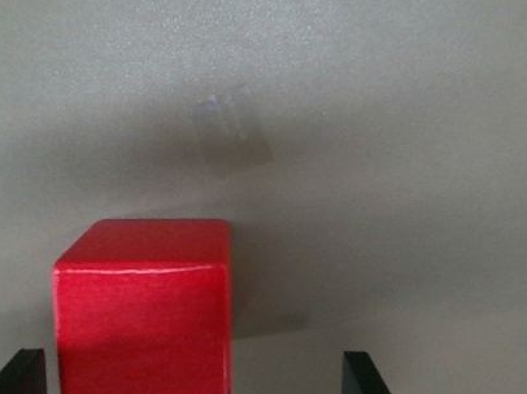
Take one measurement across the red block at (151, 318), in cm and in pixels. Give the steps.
Physical size ≈ 4.7 cm
Opposite edges: (56, 320), (229, 318)
Size in the image = √((229 − 56)² + (320 − 318)²) = 173 px
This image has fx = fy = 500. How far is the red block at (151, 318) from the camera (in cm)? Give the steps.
Depth = focal length × physical size ÷ size in the image = 500 × 4.7 ÷ 173 = 13.6 cm
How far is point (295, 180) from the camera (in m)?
0.186
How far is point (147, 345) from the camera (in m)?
0.139
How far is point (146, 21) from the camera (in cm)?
17.7
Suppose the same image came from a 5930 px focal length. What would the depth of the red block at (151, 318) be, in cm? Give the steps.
Depth = focal length × physical size ÷ size in the image = 5930 × 4.7 ÷ 173 = 161.1 cm
